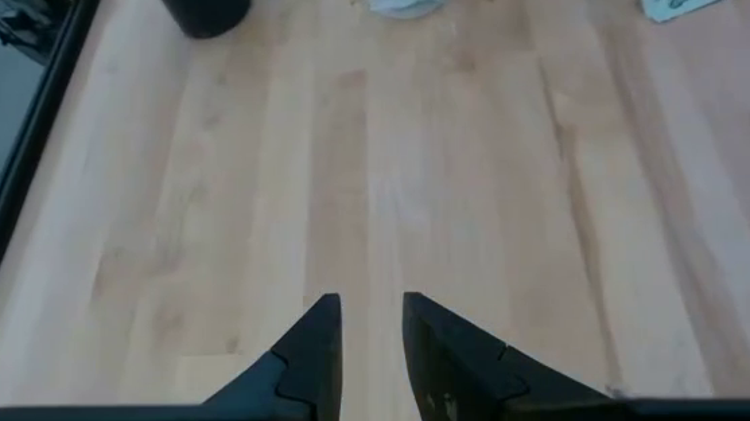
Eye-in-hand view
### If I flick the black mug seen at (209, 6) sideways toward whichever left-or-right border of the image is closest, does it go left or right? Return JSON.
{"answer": "left"}

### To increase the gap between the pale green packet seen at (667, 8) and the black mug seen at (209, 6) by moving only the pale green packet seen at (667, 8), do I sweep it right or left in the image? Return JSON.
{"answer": "right"}

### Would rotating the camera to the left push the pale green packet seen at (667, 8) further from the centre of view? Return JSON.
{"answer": "yes"}

